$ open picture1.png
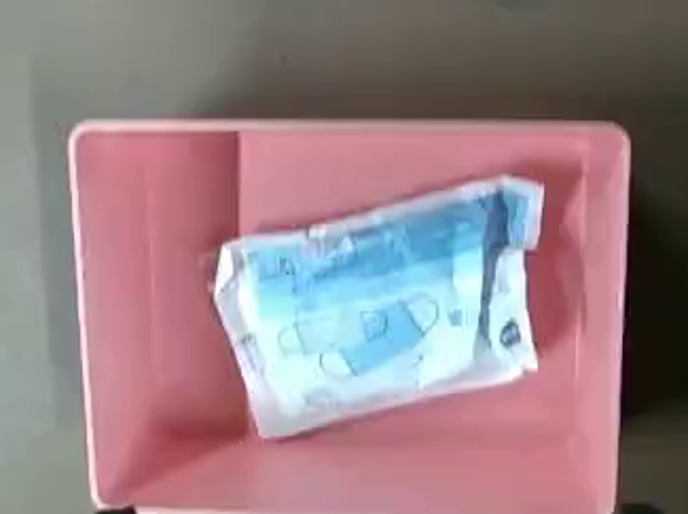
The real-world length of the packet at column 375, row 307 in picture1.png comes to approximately 21 centimetres.
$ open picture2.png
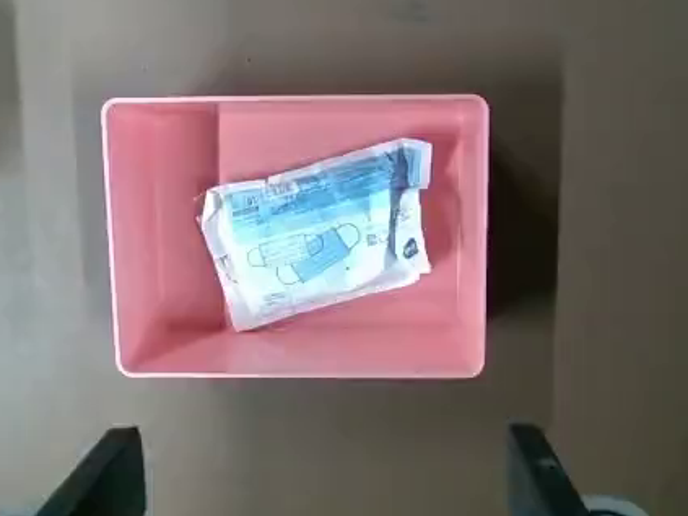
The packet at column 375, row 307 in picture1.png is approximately 13 centimetres in width.
